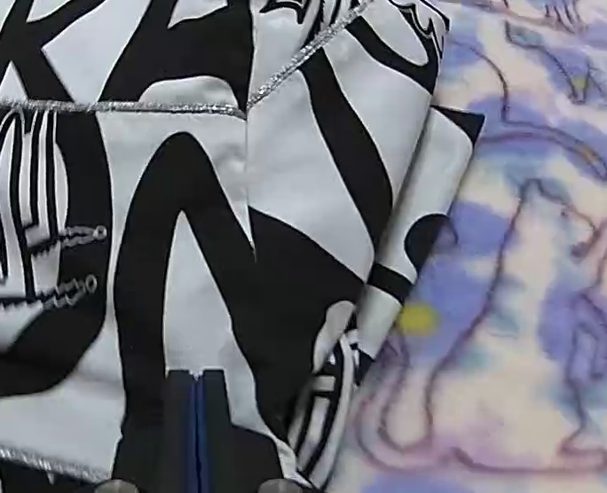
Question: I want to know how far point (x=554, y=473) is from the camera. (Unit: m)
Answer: 0.152 m from the camera.

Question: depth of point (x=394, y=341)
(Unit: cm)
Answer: Approximately 17.5 cm.

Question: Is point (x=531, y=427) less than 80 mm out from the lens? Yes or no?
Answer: no

